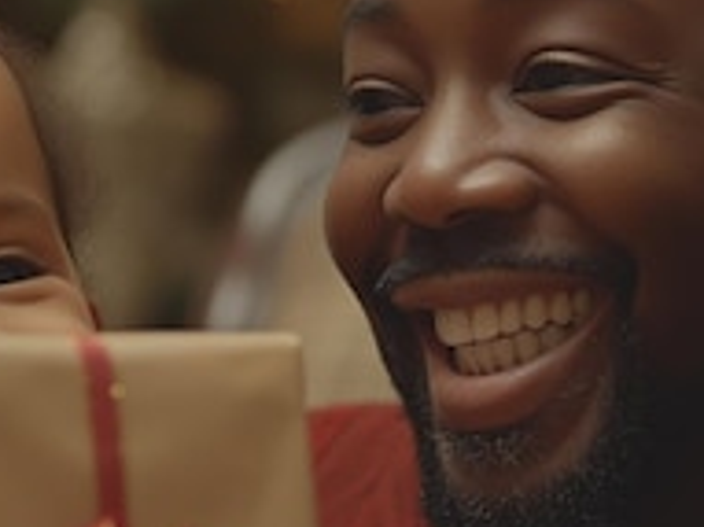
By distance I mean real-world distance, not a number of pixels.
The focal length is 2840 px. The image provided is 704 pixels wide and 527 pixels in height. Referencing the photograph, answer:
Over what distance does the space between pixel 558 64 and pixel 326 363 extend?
0.64 m

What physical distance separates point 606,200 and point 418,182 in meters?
0.08

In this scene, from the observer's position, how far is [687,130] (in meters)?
1.16

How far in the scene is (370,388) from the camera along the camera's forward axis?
1.75 metres

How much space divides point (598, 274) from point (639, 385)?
49mm

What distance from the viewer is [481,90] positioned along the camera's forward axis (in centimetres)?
119

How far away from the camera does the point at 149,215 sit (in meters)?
2.70

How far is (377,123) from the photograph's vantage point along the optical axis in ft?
4.05

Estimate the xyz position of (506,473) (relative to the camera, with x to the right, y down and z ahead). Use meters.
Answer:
(0.07, 0.09, 1.19)

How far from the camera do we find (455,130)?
118 cm

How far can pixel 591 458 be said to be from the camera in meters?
1.17

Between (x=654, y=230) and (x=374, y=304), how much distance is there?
0.52 feet

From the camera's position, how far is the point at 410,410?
4.20 feet

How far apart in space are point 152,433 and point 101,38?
1.77m

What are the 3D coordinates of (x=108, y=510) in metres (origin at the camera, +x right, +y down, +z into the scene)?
(-0.07, 0.07, 0.84)

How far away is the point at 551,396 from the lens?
3.88ft

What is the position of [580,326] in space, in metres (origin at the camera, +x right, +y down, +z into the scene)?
(0.09, 0.03, 1.18)
